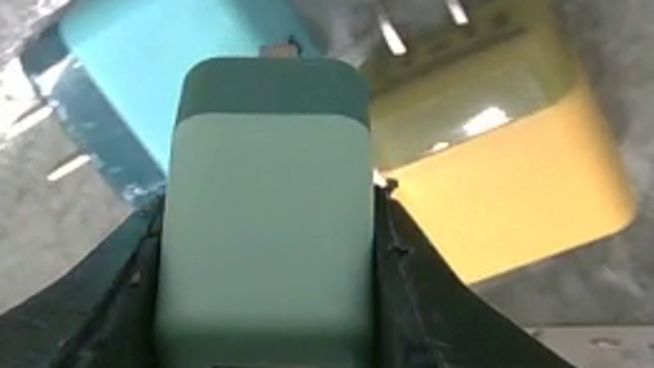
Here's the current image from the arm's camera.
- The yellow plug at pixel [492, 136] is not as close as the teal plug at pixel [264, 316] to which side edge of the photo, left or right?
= left
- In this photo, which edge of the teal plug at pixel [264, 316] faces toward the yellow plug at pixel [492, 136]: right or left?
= right
